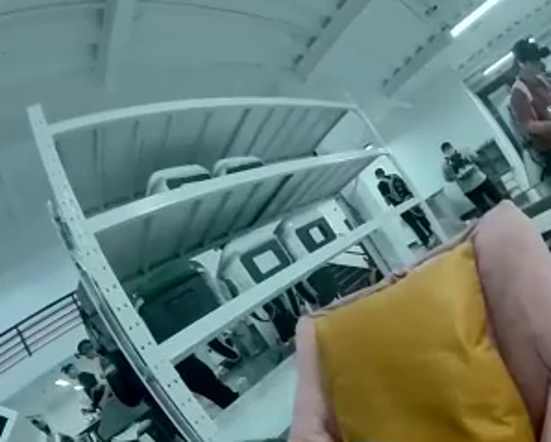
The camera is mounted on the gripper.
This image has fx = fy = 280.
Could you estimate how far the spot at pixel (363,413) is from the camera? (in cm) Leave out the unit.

39.8

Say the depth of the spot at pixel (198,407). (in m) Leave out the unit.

0.611

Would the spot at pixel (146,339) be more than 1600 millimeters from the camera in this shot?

No

